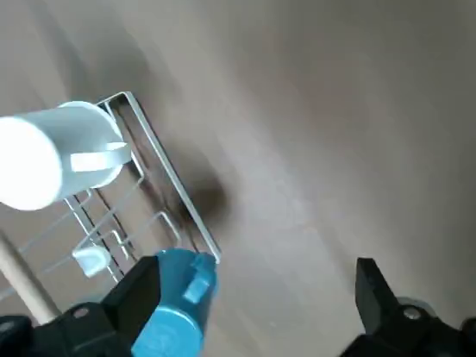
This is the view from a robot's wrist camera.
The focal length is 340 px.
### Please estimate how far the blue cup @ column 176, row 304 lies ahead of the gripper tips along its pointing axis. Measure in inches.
3.2 inches

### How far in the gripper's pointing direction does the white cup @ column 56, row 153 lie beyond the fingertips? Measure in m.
0.067 metres

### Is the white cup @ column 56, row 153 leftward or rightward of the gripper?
Left

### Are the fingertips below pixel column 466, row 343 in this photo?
No

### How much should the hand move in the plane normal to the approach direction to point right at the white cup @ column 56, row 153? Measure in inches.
Left 5.5 inches, up 1.7 inches

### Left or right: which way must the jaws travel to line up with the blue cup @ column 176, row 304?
Left

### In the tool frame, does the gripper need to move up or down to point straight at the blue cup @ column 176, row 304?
Down

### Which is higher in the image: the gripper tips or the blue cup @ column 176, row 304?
The gripper tips

